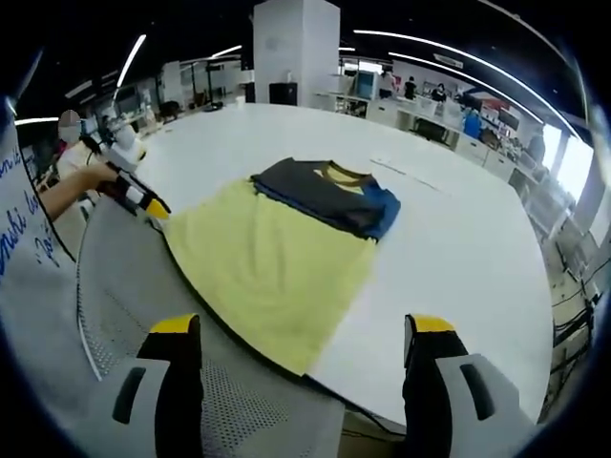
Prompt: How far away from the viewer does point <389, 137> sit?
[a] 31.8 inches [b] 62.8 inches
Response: [a] 31.8 inches

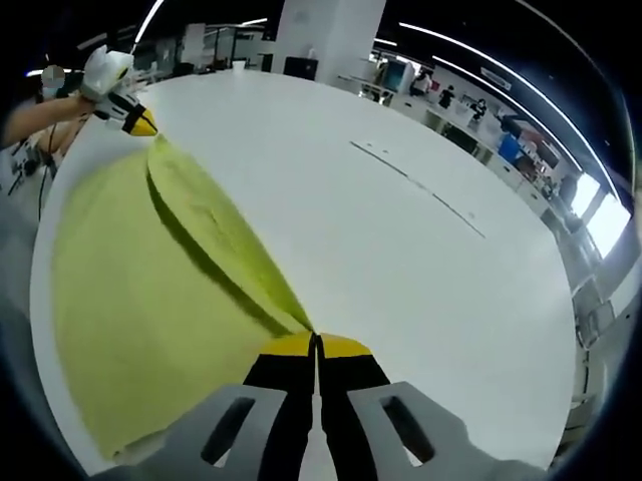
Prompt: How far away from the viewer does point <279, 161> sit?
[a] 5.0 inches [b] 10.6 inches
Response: [b] 10.6 inches

